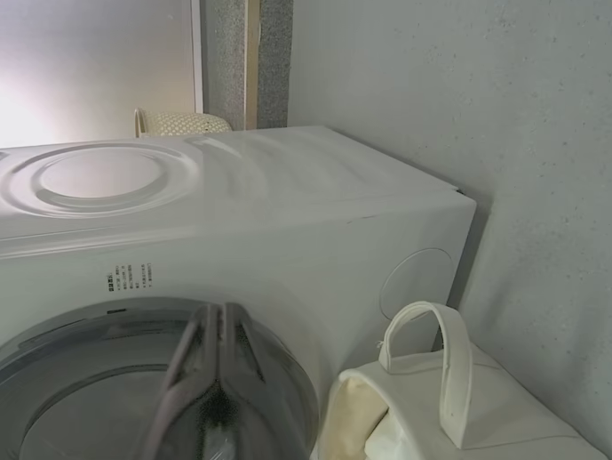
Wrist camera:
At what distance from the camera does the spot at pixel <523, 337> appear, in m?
Somewhere near 0.576 m.
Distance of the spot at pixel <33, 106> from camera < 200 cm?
Yes
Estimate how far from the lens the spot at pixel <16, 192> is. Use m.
The spot at pixel <16, 192> sits about 0.461 m away.
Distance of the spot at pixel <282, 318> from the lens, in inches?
Close to 21.2 in.
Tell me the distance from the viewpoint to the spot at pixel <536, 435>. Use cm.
Its depth is about 47.3 cm.
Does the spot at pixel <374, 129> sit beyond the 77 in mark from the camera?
No
